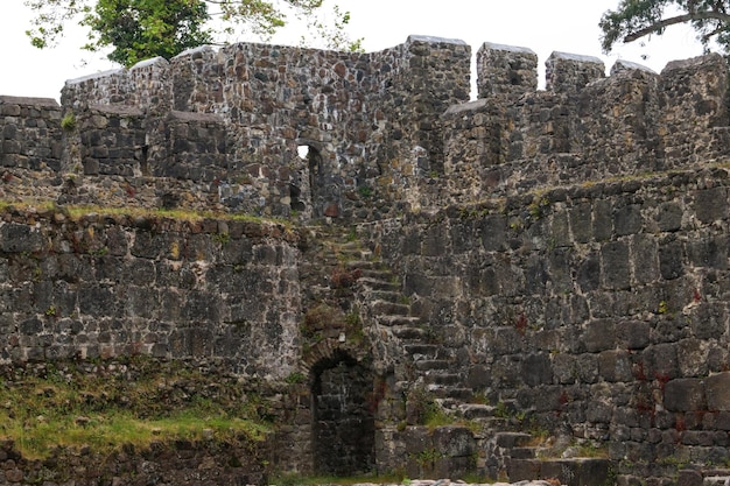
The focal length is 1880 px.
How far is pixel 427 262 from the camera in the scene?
108 ft

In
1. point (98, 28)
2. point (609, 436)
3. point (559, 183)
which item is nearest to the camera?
point (609, 436)

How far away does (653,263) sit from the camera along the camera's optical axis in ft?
95.1

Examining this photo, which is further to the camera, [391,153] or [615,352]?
[391,153]

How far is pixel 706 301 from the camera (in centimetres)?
2820

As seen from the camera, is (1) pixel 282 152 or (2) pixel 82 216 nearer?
(2) pixel 82 216

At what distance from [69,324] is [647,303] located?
30.6ft

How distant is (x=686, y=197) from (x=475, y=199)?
7524 millimetres

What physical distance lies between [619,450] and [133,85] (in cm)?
1359

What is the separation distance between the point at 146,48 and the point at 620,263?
21.9 meters

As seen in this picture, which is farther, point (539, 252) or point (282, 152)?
point (282, 152)

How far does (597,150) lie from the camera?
34.6 meters

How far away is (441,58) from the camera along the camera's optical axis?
37.7 meters

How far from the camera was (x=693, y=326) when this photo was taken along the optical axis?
92.8 feet

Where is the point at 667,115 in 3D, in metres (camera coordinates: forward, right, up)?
(34.62, 5.56, 2.34)

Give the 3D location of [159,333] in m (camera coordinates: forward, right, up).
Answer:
(31.81, -3.47, -1.54)

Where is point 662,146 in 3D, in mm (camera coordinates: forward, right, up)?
(34531, 5460, 1774)

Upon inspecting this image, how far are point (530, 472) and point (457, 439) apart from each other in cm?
195

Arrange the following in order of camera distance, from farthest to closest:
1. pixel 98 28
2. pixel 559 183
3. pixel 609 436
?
1. pixel 98 28
2. pixel 559 183
3. pixel 609 436

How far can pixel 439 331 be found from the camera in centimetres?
3259

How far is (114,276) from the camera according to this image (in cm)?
3133

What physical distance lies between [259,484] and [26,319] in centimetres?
466

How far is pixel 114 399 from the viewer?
30.9 m
